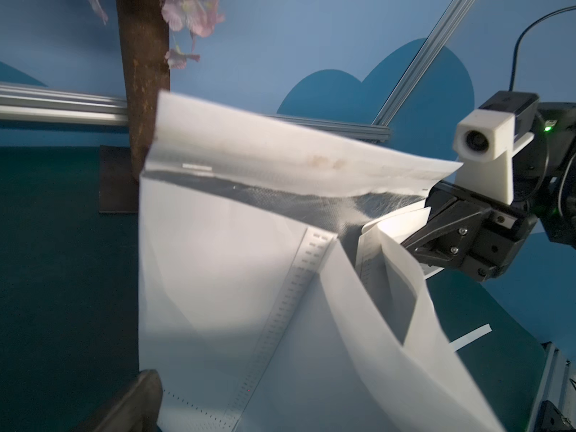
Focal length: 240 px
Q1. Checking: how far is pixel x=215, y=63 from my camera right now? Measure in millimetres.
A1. 449

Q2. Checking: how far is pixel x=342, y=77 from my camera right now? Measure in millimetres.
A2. 630

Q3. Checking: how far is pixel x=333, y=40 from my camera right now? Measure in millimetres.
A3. 547

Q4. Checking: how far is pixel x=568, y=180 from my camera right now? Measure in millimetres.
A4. 236

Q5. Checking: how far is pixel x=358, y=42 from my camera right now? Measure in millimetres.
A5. 584

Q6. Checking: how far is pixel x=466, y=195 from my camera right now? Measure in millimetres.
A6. 238

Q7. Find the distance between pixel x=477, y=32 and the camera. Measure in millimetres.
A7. 650

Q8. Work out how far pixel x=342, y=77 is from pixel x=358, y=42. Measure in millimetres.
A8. 72

